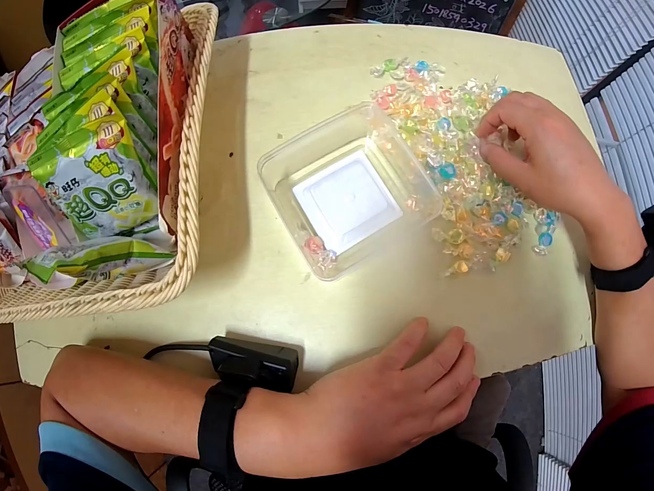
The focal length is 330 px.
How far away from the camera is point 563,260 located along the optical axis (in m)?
0.262

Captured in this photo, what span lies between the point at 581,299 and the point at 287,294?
0.292 meters

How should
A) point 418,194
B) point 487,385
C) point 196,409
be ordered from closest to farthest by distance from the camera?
point 196,409 → point 418,194 → point 487,385

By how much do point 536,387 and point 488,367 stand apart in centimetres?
94.0

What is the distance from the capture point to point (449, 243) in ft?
0.881

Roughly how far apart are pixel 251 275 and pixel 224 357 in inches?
2.93

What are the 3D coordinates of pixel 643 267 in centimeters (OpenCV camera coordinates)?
(26.7, 1.8, 18.0)

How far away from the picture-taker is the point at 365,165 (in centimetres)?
27.5

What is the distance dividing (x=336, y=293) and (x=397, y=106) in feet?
0.605

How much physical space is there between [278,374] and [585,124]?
0.430 meters

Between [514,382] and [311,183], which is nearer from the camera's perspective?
[311,183]

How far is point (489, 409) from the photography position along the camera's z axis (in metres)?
0.398

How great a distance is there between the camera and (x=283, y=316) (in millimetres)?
269

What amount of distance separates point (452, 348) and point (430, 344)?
0.084 ft

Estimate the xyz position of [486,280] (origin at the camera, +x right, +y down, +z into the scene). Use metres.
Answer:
(0.141, 0.031, 0.264)

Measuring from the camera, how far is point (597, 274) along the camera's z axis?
21.5 centimetres

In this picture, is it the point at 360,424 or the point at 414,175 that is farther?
the point at 414,175

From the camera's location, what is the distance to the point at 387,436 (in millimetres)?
194

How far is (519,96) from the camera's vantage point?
228mm

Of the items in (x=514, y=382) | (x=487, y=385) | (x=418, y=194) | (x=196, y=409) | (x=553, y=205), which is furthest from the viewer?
(x=514, y=382)

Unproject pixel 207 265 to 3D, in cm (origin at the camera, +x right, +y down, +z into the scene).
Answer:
(-10.9, 1.7, 28.1)

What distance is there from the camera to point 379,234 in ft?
0.895
